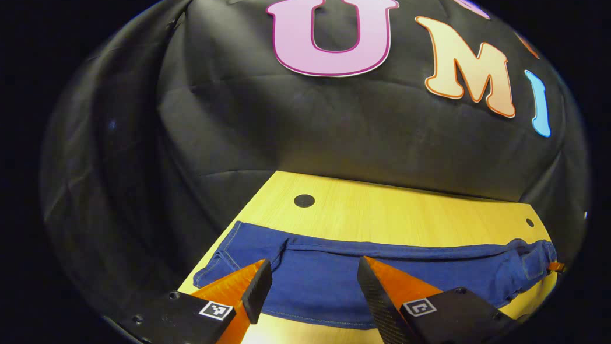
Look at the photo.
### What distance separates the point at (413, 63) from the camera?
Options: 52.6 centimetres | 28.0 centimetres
28.0 centimetres

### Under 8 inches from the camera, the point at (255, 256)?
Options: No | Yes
No

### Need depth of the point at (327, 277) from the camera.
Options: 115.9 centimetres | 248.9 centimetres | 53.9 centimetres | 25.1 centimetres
25.1 centimetres

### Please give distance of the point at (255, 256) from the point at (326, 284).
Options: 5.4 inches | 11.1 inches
5.4 inches

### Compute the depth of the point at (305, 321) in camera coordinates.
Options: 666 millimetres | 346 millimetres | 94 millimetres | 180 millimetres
180 millimetres

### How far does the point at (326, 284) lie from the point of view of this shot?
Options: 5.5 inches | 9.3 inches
9.3 inches

